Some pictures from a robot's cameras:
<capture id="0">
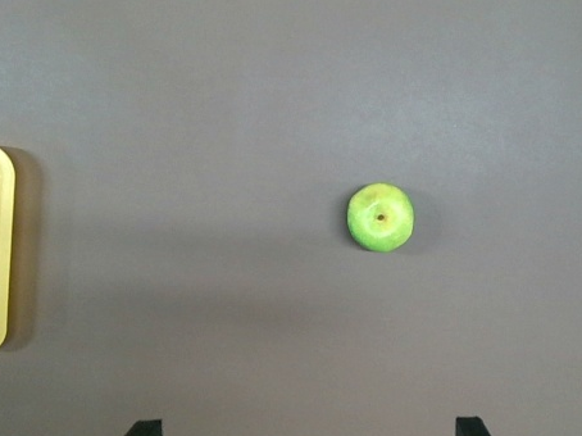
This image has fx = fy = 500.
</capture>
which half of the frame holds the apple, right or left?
Right
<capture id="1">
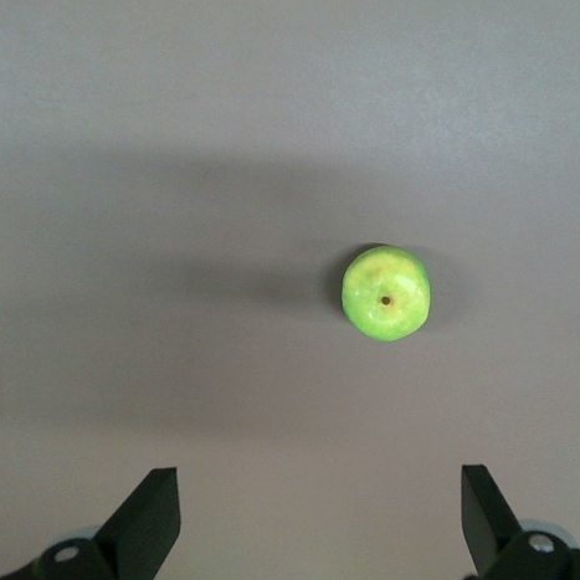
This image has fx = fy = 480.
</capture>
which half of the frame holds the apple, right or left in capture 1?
Right
